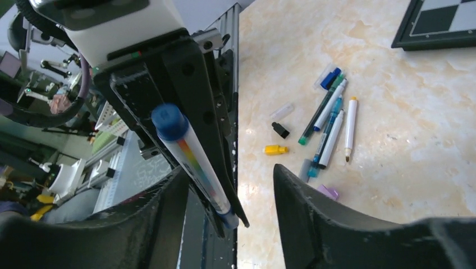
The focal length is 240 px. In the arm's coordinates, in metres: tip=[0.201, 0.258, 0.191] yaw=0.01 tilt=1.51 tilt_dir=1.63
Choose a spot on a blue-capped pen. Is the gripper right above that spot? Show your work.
Blue-capped pen: pixel (312, 173)
Spot straight below the gripper: (339, 229)
Gap right in the image ≈ -0.016 m
Gap up in the image ≈ 0.072 m
Image right, in the arm's axes = (cos(yaw), sin(yaw)) = (cos(0.01), sin(0.01)) = (1.000, 0.010)
Image up, in the arm's axes = (-sin(yaw), cos(yaw)) = (-0.010, 1.000)
Move = gap right · image right + gap up · image up = -0.016 · (1.000, 0.010) + 0.072 · (-0.010, 1.000) = (-0.017, 0.072) m
Goal = tip + move = (0.201, 0.258) + (-0.017, 0.072) = (0.184, 0.330) m
Distance to move = √((-0.017)² + 0.072²) = 0.074 m
Lined up (within 0.02 m)? 0.074 ≥ 0.02, so no
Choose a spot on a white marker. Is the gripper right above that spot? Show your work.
White marker: pixel (338, 123)
Spot straight below the gripper: (339, 229)
Gap right in the image ≈ 0.032 m
Gap up in the image ≈ 0.126 m
Image right, in the arm's axes = (cos(yaw), sin(yaw)) = (cos(0.01), sin(0.01)) = (1.000, 0.010)
Image up, in the arm's axes = (-sin(yaw), cos(yaw)) = (-0.010, 1.000)
Move = gap right · image right + gap up · image up = 0.032 · (1.000, 0.010) + 0.126 · (-0.010, 1.000) = (0.031, 0.126) m
Goal = tip + move = (0.201, 0.258) + (0.031, 0.126) = (0.232, 0.384) m
Distance to move = √(0.031² + 0.126²) = 0.130 m
Lined up (within 0.02 m)? 0.130 ≥ 0.02, so no
